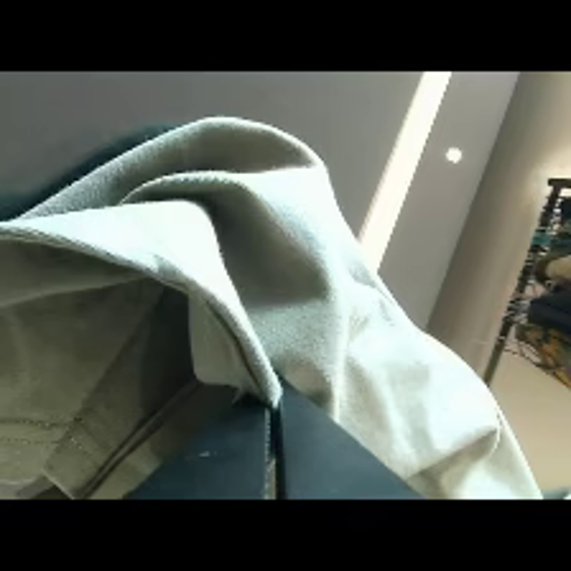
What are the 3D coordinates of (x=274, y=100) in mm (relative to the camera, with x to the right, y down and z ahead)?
(3, -80, 250)

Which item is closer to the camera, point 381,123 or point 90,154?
point 90,154

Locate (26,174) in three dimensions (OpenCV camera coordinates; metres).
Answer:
(-0.077, -0.039, 0.197)

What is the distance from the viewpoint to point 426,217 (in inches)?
12.66

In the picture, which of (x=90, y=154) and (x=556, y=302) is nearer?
(x=90, y=154)

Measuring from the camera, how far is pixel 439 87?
30.9 cm

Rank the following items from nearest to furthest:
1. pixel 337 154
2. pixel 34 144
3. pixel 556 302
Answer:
pixel 34 144 → pixel 337 154 → pixel 556 302

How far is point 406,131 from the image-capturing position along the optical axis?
0.983ft

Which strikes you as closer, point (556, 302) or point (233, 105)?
point (233, 105)

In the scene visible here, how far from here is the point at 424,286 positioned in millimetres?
331

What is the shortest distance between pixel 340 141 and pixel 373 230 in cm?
4.8

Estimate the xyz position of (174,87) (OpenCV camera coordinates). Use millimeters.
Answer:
(-33, -76, 222)

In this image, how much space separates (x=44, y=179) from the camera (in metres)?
0.200

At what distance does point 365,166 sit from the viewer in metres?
0.287

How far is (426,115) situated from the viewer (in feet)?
1.005

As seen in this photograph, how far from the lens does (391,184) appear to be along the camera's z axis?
300mm

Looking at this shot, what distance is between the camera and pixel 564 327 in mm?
1415

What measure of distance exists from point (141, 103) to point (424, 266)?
17.8cm

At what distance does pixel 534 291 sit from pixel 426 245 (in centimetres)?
126.0

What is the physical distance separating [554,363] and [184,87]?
1.464 meters

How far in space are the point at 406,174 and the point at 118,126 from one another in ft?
0.501

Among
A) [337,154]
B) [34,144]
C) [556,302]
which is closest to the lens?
[34,144]
